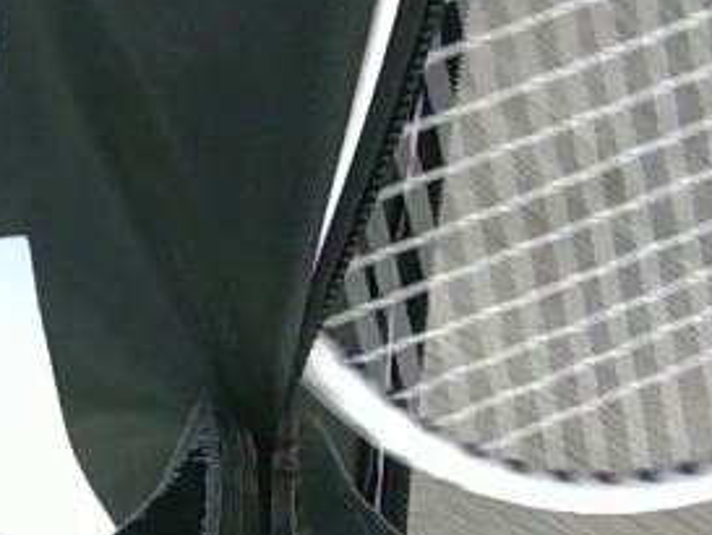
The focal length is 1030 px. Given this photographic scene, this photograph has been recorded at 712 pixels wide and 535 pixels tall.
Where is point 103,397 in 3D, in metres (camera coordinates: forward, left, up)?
(0.181, 0.046, -0.023)

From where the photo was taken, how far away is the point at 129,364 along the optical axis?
0.18 metres

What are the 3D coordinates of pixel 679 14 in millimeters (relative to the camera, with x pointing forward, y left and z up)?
(267, -81, 64)

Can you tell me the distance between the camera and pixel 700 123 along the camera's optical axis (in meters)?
0.28

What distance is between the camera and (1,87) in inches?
6.64

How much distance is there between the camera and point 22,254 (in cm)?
17.6

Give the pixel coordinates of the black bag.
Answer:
[155, 69]

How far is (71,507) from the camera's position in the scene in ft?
0.60

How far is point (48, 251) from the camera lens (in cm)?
17.6

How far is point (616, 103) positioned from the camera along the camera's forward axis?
271mm

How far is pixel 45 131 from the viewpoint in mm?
171
